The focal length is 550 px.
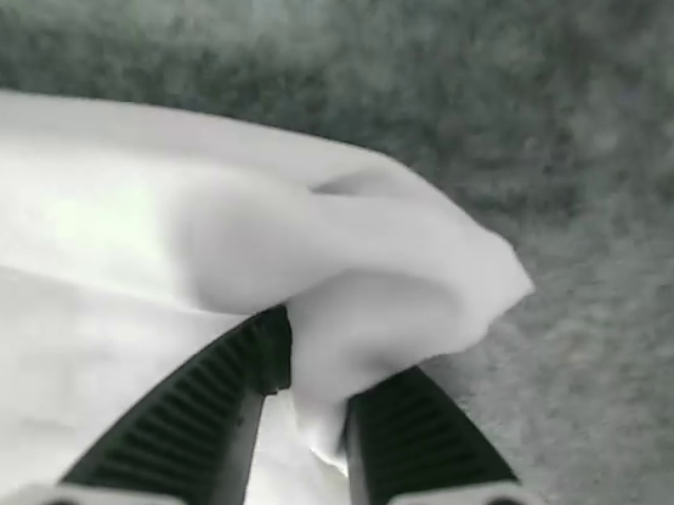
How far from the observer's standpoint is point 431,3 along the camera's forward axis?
8.5cm

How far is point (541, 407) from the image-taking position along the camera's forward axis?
0.149 meters

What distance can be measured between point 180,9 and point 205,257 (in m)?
0.045

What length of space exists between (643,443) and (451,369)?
0.069 m

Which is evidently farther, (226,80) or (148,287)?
(148,287)

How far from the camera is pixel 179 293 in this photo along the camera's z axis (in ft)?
0.376

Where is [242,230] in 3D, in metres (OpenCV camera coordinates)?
(-0.018, -0.004, 0.101)

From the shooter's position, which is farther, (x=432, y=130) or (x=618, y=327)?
(x=618, y=327)

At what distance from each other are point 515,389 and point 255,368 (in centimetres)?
7.2

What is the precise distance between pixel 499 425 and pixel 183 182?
0.111 m

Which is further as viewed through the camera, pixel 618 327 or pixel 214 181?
pixel 618 327

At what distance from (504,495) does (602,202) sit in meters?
0.062

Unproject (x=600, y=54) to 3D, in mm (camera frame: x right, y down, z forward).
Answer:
(44, -33, 91)

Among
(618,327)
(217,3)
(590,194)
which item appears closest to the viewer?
(217,3)

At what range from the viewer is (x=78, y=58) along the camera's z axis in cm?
8.9

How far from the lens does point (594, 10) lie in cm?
8.6

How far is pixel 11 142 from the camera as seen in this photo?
0.090m

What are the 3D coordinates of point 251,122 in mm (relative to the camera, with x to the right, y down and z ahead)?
(-15, -23, 95)

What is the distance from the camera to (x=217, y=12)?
3.34 inches

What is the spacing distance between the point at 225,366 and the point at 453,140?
0.202 feet

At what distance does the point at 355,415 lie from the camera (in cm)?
10.1

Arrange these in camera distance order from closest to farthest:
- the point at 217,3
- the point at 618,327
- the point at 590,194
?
the point at 217,3
the point at 590,194
the point at 618,327

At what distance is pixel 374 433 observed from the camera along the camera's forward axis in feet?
0.309
